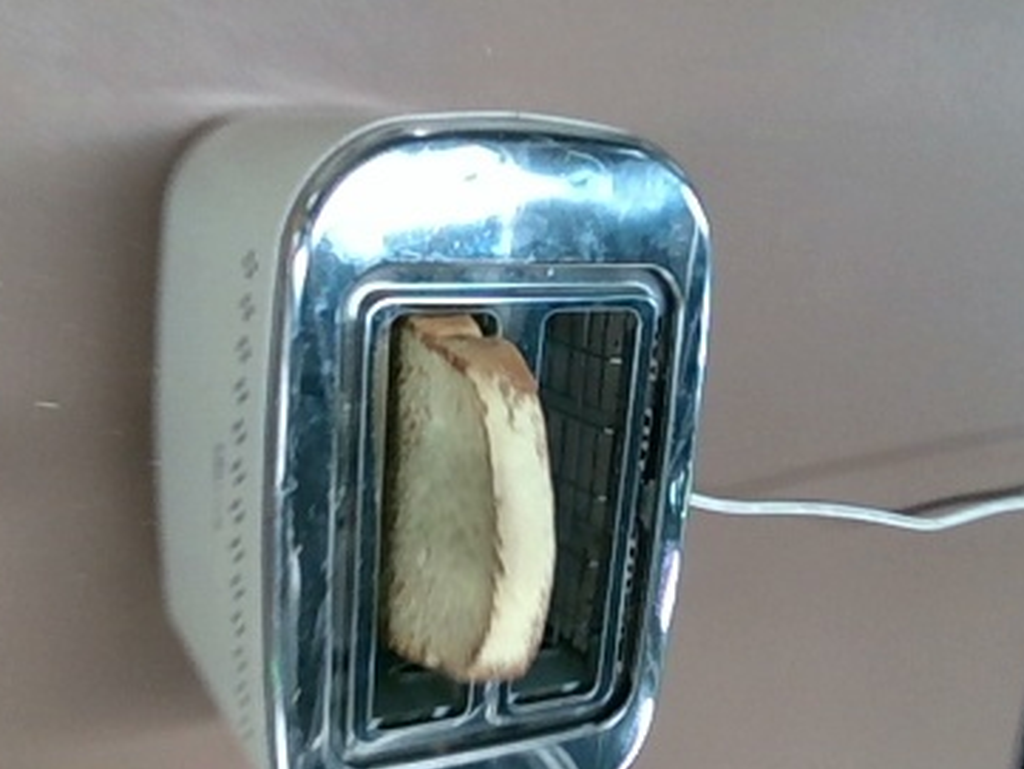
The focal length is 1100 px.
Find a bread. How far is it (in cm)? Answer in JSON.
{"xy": [472, 506], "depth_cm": 30.3}
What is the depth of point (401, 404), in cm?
33.5
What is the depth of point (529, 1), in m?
0.500
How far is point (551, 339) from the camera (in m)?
0.363
